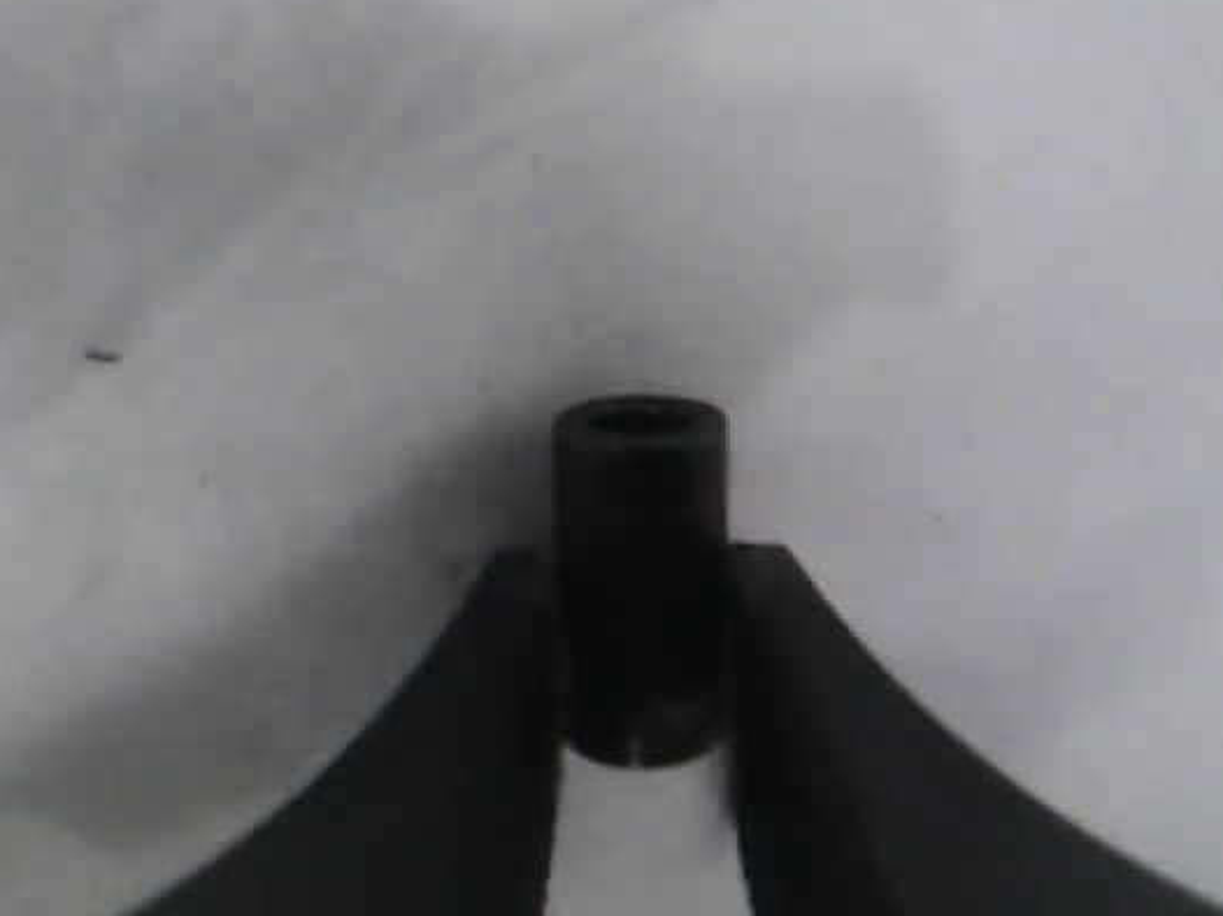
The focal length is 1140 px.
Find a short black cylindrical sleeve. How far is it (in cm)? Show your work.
Location: (640, 489)
Edge pixels: (638, 396), (644, 767)
Span in pixels = √((644 − 638)² + (767 − 396)²) = 371 px
True span ≈ 3.6 cm
Distance = focal length × true span ÷ span in pixels = 1140 × 3.6 ÷ 371 = 11.1 cm
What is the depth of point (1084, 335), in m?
0.168
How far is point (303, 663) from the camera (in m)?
0.117
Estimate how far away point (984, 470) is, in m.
0.162
